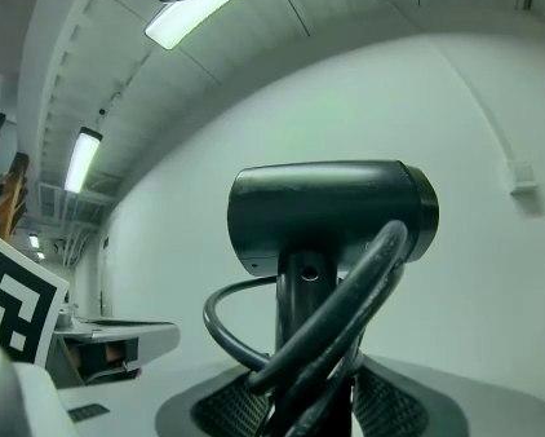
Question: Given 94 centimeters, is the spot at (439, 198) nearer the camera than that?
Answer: yes

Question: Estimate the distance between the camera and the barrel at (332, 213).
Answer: approx. 9.7 centimeters

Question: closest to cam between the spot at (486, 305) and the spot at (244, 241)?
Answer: the spot at (244, 241)

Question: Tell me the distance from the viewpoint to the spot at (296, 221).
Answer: approx. 10.0 centimeters

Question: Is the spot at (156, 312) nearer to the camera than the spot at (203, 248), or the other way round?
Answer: the spot at (203, 248)

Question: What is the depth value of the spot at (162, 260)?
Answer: approx. 119.8 centimeters

